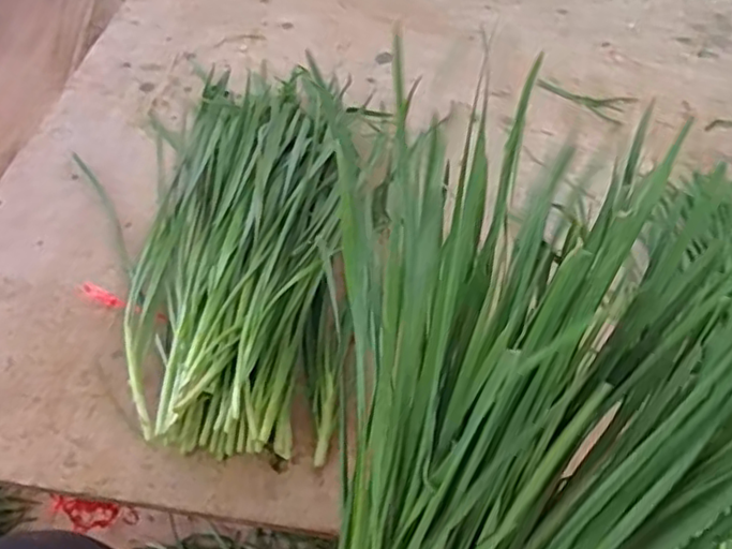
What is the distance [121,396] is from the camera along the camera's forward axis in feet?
1.59

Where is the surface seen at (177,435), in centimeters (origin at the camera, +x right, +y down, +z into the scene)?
(-12.7, 10.9, 45.7)

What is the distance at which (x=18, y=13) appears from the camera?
4.326ft

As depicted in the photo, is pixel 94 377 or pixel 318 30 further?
pixel 318 30

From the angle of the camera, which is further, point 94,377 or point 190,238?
point 190,238

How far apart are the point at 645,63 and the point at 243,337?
0.58 m

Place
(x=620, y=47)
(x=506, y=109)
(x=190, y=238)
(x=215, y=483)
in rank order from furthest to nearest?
(x=620, y=47) → (x=506, y=109) → (x=190, y=238) → (x=215, y=483)

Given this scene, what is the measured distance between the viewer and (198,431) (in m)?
0.46

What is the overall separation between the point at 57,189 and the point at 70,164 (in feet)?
0.10

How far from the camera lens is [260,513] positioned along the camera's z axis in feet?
1.47

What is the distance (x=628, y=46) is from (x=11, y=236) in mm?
688

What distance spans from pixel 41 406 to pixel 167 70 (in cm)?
39.1

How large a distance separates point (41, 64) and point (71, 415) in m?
1.13

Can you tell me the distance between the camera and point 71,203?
1.960 feet

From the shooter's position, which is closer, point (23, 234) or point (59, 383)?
point (59, 383)

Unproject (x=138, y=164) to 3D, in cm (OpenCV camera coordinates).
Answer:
(-21.0, -10.2, 62.8)

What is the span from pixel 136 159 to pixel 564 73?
46.5cm

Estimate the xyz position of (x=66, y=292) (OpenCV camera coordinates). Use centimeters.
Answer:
(-23.6, 1.4, 53.6)

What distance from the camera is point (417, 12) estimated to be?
0.82 m

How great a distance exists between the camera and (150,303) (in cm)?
51.1

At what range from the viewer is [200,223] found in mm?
559

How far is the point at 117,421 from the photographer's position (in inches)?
18.70

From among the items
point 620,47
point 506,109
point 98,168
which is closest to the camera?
point 98,168
